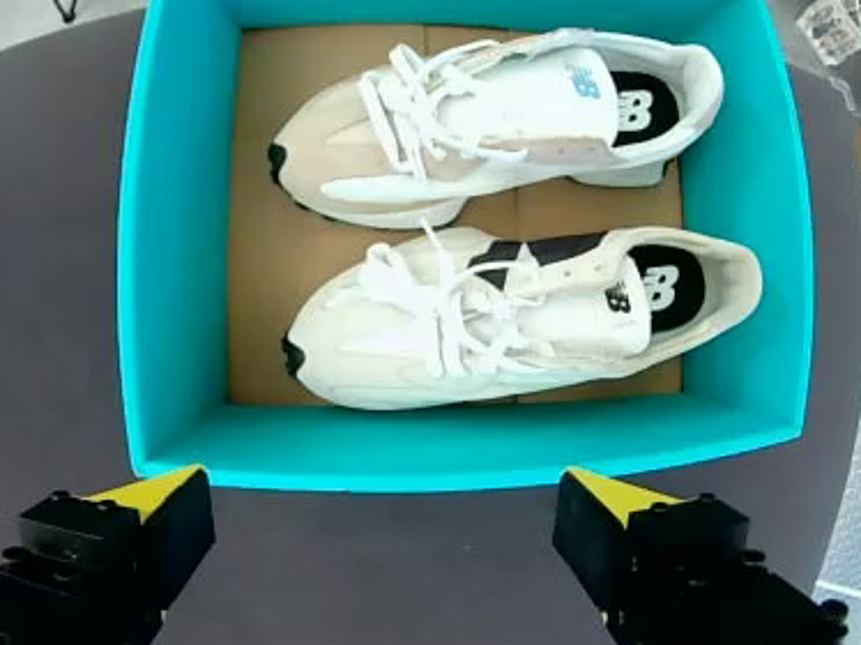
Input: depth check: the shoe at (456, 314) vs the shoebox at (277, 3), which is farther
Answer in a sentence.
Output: Between the shoe at (456, 314) and the shoebox at (277, 3), the one lying at greater depth is the shoebox.
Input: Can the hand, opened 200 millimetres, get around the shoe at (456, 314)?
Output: Yep.
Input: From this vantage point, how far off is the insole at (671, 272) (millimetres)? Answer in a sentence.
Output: The insole at (671, 272) appears at a camera distance of 289 millimetres.
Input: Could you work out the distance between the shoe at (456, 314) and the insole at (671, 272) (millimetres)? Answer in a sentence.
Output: The distance of the shoe at (456, 314) from the insole at (671, 272) is about 165 millimetres.
